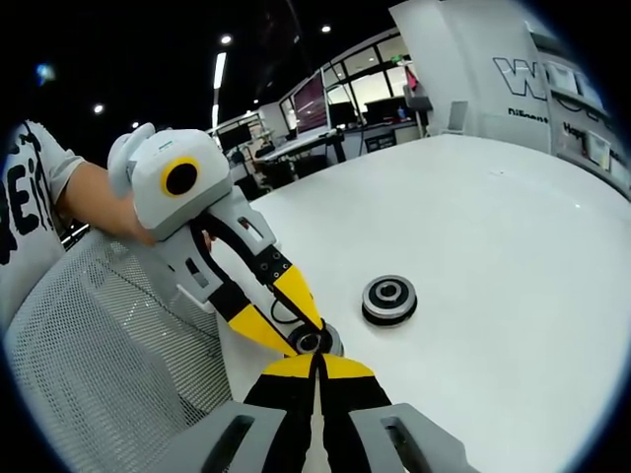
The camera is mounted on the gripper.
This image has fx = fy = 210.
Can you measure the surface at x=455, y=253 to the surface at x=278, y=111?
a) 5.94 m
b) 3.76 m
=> a) 5.94 m
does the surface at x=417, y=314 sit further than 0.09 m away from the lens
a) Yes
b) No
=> a) Yes
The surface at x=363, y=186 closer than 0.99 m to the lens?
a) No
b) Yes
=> b) Yes
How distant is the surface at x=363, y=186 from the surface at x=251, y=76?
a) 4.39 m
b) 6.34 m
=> a) 4.39 m
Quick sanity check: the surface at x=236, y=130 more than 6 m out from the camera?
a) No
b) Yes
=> a) No
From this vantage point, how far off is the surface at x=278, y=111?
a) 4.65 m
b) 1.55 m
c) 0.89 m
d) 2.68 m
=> a) 4.65 m
